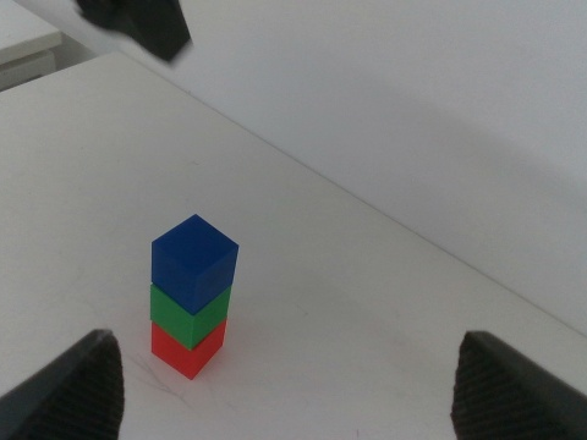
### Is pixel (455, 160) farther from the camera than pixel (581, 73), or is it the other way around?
pixel (455, 160)

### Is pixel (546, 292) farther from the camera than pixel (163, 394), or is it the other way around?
pixel (546, 292)

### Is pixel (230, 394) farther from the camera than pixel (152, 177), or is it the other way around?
pixel (152, 177)

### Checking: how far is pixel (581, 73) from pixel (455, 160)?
15.4 cm

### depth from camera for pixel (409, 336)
60.4 cm

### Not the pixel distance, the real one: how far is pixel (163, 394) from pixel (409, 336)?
26.5 cm

